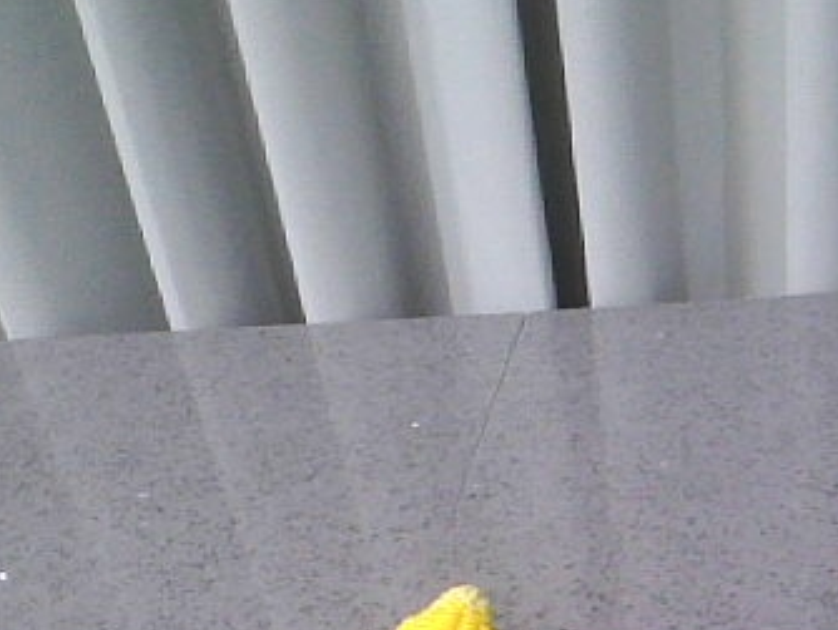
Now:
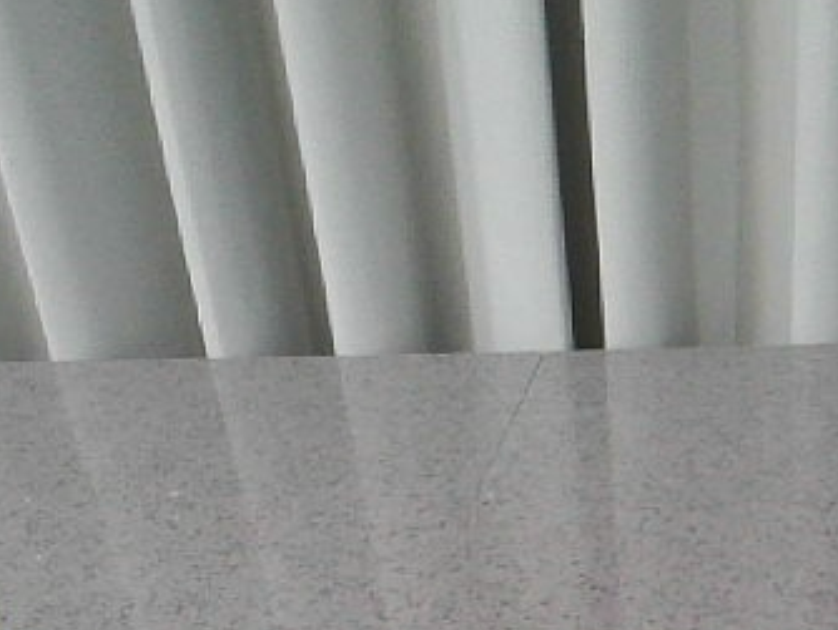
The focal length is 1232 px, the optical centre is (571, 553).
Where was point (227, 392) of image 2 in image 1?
[193, 371]
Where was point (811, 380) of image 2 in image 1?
[809, 338]
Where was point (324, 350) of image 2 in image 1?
[294, 316]
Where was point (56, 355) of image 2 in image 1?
[12, 333]
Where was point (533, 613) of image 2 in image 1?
[527, 628]
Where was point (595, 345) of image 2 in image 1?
[579, 302]
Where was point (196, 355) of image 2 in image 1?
[159, 327]
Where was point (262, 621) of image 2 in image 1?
out of view
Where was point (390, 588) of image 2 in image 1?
[375, 603]
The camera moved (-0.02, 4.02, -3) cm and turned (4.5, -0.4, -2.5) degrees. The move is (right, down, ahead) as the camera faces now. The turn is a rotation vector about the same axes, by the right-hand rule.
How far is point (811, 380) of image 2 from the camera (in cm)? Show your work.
Same point in image 1: (809, 338)
Lens distortion: small
Corrected for the turn = (809, 338) rotated by (-4.5, 0.4, 2.5) degrees = (822, 447)
Disparity in y = 447 - 380 = 67 px
Pixels from centre = 447 - 553 = -106 px
Depth = (focal length · move down - pixels from centre · move ahead) / disparity = (1232 · 4.02 - (-106) · (-3)) / 67 = (4952.64 - 318) / 67 = 4634.64 / 67 = 69.2 cm
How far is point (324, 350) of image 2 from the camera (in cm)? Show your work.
Same point in image 1: (294, 316)
Lens distortion: small
Corrected for the turn = (294, 316) rotated by (-4.5, 0.4, 2.5) degrees = (315, 404)
Disparity in y = 404 - 350 = 54 px
Pixels from centre = 404 - 553 = -149 px
Depth = (focal length · move down - pixels from centre · move ahead) / disparity = (1232 · 4.02 - (-149) · (-3)) / 54 = (4952.64 - 447) / 54 = 4505.64 / 54 = 83.4 cm
